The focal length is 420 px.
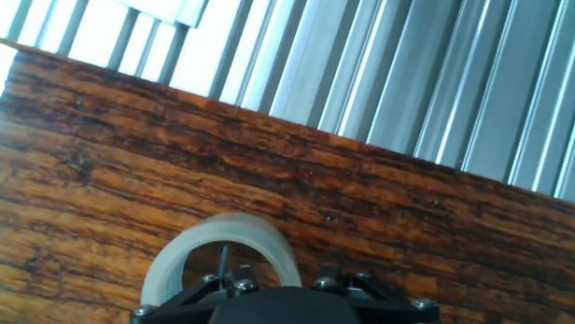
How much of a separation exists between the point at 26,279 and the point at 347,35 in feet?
1.010

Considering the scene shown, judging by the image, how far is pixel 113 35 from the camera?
1.083 ft

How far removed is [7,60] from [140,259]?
0.183 m

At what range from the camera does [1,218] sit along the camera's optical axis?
320 mm

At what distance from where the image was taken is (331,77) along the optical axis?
0.334 m

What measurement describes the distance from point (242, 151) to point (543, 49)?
0.843 feet

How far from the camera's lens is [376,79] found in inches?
13.20

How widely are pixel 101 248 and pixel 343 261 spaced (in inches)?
7.23

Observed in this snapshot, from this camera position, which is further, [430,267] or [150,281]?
[430,267]

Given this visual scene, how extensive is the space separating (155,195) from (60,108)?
0.098m

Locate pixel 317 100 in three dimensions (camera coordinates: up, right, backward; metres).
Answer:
(0.049, 0.024, -0.333)

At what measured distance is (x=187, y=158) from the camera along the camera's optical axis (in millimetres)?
326

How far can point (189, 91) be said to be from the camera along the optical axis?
330 millimetres

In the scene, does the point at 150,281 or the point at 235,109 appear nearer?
the point at 150,281

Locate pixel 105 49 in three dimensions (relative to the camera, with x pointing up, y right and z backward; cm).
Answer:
(8.8, -14.2, -33.0)

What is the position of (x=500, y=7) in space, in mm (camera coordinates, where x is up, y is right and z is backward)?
(125, 173, -340)

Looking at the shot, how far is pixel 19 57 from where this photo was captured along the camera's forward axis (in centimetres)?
32.5

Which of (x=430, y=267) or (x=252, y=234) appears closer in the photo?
(x=252, y=234)

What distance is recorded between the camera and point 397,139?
334 mm

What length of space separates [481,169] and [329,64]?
0.479 ft

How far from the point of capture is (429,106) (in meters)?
0.335
